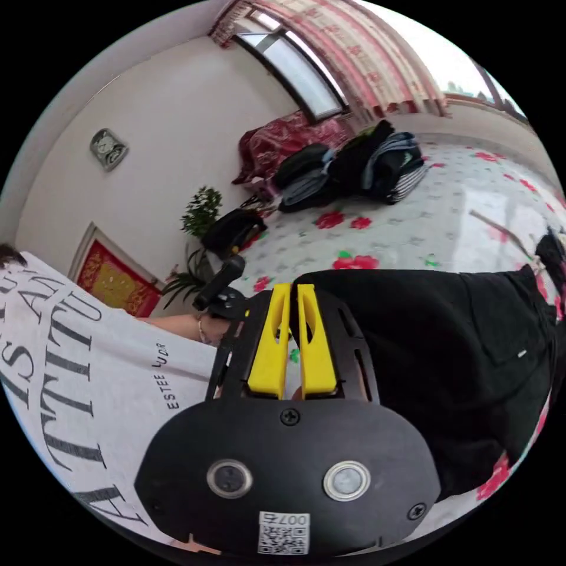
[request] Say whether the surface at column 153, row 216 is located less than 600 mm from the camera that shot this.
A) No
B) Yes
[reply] A
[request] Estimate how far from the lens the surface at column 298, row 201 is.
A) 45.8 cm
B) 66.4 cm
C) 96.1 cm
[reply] C
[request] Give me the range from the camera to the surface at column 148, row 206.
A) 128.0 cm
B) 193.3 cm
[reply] A
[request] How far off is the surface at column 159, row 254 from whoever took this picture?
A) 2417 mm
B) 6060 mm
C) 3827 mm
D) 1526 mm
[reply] D
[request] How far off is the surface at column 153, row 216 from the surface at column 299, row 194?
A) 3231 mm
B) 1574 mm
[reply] B
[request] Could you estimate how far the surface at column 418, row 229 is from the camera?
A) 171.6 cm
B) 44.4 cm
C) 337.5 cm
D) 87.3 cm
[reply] B
